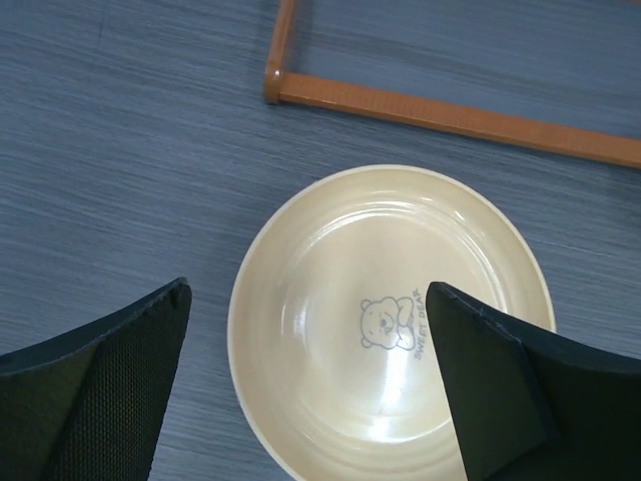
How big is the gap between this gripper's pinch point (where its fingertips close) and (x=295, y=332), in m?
0.113

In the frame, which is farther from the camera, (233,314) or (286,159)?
(286,159)

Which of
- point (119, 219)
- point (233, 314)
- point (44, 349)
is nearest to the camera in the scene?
point (44, 349)

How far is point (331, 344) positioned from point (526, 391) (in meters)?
0.179

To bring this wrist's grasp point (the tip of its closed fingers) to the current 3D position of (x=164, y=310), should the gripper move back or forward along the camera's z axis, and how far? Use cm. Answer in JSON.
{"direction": "back", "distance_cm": 2.6}

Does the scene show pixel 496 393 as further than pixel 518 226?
No

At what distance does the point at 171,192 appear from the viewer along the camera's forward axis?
290 millimetres

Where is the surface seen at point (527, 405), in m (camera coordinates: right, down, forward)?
(0.044, 0.035, 0.083)

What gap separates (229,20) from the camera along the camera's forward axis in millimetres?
329

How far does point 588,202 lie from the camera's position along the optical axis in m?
0.318

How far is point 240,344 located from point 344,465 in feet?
0.311

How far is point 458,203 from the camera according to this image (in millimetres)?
260

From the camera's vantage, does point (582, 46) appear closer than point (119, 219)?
No

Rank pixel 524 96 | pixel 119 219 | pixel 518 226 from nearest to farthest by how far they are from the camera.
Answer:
pixel 119 219
pixel 518 226
pixel 524 96

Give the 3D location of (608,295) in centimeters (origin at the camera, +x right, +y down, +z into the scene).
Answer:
(22.2, 4.1, 30.1)

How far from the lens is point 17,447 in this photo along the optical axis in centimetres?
6.3

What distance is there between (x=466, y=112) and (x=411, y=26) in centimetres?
10.5

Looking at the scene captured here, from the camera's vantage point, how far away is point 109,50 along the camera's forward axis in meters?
0.313

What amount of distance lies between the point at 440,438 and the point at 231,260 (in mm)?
181

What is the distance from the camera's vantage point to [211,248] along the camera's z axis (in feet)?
0.929

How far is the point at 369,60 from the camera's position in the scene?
331 mm

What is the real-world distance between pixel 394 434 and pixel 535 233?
187 millimetres

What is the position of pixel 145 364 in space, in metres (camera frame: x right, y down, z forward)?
(-0.049, 0.034, 0.109)

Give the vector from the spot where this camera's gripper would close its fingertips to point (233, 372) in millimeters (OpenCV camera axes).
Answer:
(-45, 53, 66)

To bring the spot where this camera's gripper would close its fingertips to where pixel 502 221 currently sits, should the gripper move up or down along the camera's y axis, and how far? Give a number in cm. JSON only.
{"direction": "up", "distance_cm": 3.2}

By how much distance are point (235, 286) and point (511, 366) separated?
0.161 metres

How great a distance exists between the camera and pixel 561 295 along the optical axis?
0.976 feet
